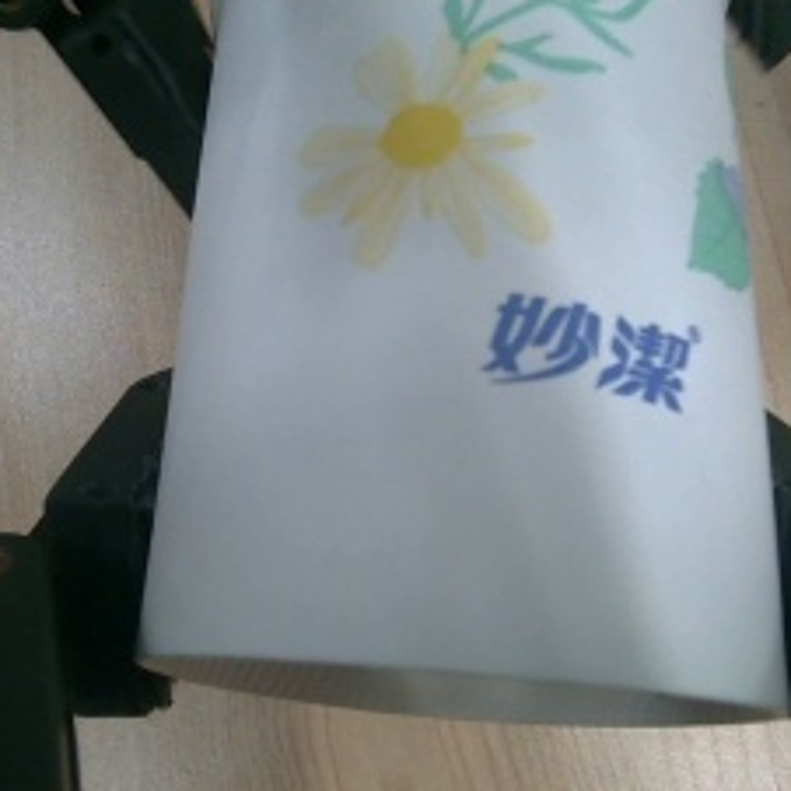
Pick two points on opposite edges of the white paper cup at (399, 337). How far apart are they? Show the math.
Actual size ≈ 5.1 cm
Endpoints: (180, 337), (757, 337)
Size in pixels = 757 - 180 = 577 px
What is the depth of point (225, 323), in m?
0.063
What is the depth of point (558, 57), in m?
0.059
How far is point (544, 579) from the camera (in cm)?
5.3
